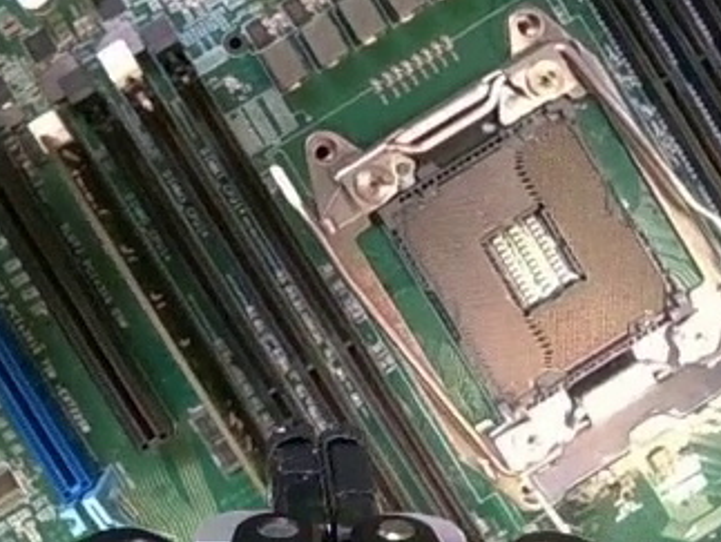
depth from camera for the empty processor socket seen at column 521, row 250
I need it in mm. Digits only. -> 212
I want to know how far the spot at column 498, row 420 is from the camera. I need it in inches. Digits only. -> 8.3
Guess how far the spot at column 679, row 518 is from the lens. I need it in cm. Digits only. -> 22.2
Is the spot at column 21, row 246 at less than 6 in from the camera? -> No
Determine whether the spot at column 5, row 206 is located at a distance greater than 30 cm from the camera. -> No
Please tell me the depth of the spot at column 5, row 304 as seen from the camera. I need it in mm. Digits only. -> 197
